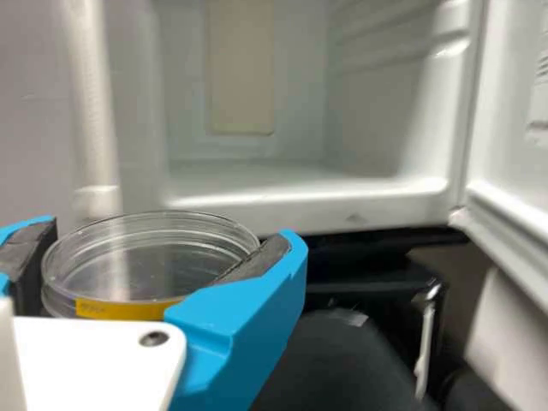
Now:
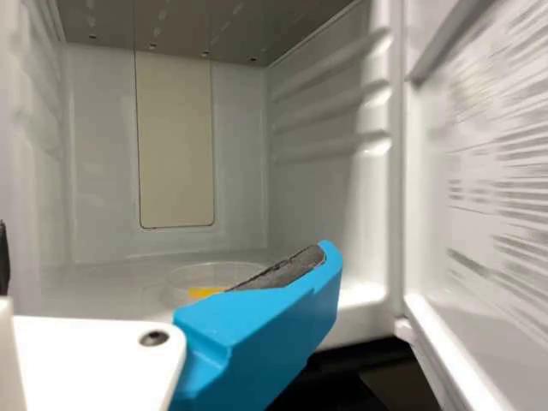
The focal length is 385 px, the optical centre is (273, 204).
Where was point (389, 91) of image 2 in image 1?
out of view
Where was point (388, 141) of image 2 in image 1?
[465, 40]
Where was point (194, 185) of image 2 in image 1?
[258, 92]
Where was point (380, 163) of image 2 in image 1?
[454, 63]
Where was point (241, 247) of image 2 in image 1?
[298, 155]
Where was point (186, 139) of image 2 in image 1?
[252, 45]
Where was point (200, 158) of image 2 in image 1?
[265, 66]
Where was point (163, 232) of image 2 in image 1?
[228, 136]
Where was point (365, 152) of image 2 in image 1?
[438, 54]
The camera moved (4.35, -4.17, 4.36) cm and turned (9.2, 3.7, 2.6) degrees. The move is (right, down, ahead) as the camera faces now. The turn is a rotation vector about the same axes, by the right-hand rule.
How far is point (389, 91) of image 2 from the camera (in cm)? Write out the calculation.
In image 1: out of view, so can't triangulate
Estimated depth ≈ 32.7 cm
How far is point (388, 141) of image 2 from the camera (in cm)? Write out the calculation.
In image 1: (465, 40)
Lens distortion: small
Without the rotation = (465, 40) rotated by (-9.2, -3.7, -2.6) degrees = (420, 105)
Shift in y = 105 - 141 = -36 px
Pixels from centre = 105 - 204 = -99 px
Depth = (focal length × move down - pixels from centre × move ahead) / shift = (385 × (-4.17) - (-99) × 4.36) / (-36) = (-1605.45 - (-431.64)) / (-36) = -1173.81 / (-36) = 32.6 cm
